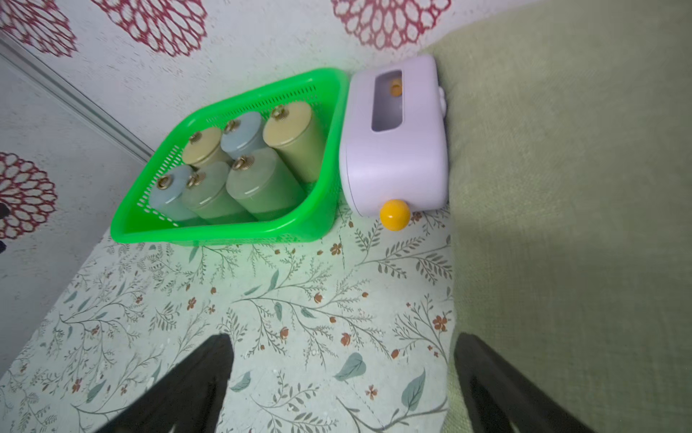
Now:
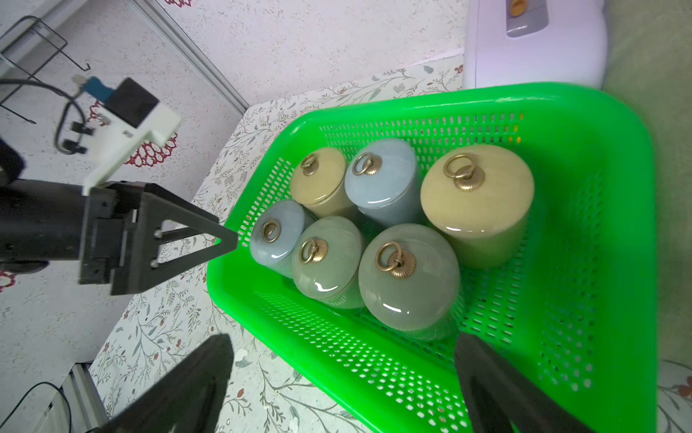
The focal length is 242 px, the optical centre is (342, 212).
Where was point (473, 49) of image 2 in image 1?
[345, 136]
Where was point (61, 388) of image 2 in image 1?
out of view
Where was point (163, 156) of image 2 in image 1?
[35, 224]
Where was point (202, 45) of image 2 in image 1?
[92, 95]
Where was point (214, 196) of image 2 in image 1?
[105, 269]
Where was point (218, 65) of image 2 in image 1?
[115, 116]
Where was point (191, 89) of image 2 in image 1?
[79, 143]
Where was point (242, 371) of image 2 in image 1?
out of view
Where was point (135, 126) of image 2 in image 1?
moved
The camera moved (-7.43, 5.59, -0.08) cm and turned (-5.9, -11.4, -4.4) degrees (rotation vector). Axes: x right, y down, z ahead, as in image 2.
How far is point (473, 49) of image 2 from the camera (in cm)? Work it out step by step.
Match in image 1: (345, 136)
Lens distortion: small, but non-square pixels can throw off triangulation
Depth: about 25.1 cm
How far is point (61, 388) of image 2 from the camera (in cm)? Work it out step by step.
Match in image 1: out of view, so can't triangulate
Depth: about 52.7 cm
